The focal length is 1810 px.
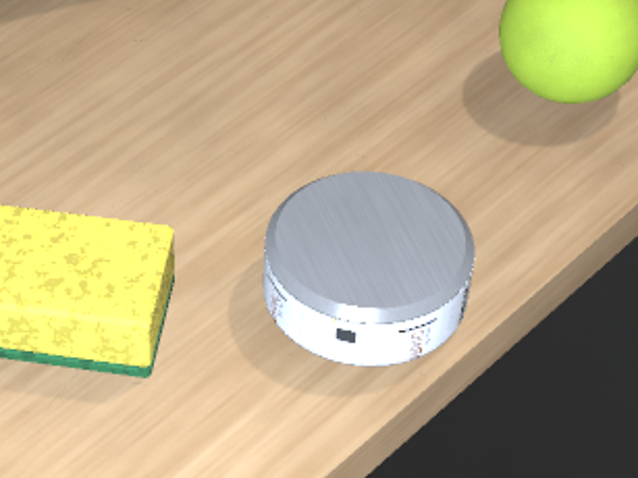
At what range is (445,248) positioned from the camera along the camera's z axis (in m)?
0.74

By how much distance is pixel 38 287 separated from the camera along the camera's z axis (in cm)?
71.7

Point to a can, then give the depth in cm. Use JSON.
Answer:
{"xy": [368, 269], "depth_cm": 73.1}

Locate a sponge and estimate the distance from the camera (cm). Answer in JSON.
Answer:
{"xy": [57, 289], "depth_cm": 71.6}

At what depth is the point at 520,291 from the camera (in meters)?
0.77

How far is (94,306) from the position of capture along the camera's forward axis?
0.71 meters
